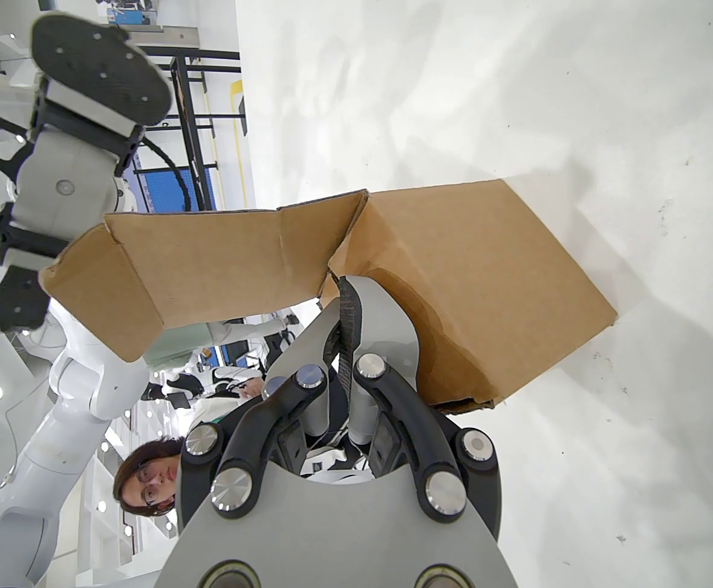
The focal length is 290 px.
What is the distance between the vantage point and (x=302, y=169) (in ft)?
1.11

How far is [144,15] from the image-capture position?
333.2 cm

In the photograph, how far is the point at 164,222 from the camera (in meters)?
0.10

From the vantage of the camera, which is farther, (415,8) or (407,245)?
(415,8)

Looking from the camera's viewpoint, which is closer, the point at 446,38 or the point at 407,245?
the point at 407,245

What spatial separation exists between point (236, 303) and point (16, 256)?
0.11m

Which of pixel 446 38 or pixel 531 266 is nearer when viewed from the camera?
pixel 531 266

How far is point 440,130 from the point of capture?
0.17 metres

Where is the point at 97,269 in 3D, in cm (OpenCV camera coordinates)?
(-9.3, -0.8, 9.6)

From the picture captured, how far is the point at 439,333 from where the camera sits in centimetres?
10.0

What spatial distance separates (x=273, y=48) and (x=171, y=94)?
24.8 cm

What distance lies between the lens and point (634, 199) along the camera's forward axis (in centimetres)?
10.2

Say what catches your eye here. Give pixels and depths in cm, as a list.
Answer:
- carton (477, 281): 10.5 cm

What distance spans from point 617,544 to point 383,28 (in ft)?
1.04

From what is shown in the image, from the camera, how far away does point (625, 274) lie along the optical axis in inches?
4.34

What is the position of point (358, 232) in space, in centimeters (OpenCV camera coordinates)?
(-0.2, -2.6, 13.0)

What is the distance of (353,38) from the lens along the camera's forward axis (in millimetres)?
203
